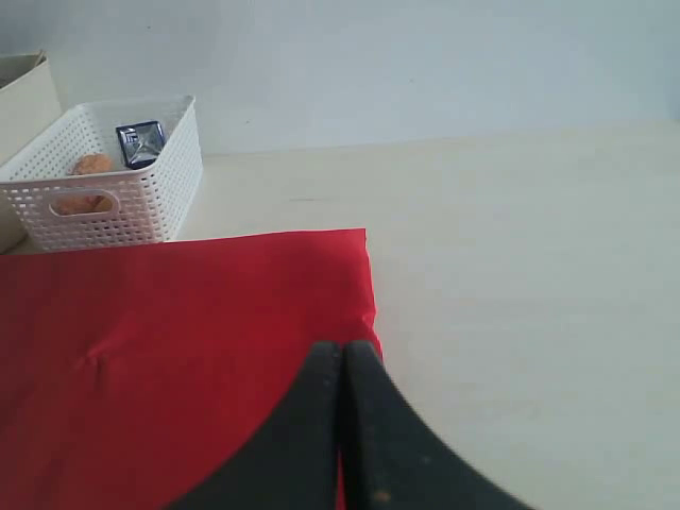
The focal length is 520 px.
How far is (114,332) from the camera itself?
0.395 metres

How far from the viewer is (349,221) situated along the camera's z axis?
1.723 ft

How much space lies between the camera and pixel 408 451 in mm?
74

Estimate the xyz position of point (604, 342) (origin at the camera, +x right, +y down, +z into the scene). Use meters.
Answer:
(0.184, 0.076, 0.365)

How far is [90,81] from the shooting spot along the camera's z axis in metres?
0.643

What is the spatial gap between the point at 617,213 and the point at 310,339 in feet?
1.074

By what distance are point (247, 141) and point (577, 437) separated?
0.518 metres

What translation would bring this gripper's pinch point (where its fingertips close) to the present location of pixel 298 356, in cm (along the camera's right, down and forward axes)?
(-2.9, 5.1, 24.2)

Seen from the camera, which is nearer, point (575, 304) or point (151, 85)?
point (575, 304)

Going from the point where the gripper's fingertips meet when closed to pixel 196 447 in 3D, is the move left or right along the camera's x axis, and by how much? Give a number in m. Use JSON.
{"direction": "left", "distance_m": 0.084}

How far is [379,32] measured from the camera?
2.007 ft

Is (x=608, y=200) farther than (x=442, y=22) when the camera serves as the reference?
No

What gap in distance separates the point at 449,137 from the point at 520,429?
0.446 m

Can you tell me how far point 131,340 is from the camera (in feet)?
1.267

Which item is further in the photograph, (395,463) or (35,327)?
(35,327)

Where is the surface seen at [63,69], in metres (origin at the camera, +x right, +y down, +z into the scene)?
(-0.330, -0.197, 0.636)

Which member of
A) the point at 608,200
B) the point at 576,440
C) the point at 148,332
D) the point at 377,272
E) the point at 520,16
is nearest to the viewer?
the point at 576,440

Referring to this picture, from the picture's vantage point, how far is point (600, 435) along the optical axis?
0.305m

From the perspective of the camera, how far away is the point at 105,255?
474mm

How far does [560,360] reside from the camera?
354 mm

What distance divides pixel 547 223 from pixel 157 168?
0.363m

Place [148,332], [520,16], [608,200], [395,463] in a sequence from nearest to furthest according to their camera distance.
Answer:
[395,463], [148,332], [608,200], [520,16]

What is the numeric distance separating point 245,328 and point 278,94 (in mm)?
361

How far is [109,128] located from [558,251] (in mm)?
525

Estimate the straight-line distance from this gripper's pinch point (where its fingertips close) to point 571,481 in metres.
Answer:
0.227

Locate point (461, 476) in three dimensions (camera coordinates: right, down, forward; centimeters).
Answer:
(1.6, 3.1, 6.8)

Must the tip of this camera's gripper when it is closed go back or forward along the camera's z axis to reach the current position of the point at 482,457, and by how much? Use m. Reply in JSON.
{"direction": "forward", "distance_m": 0.178}
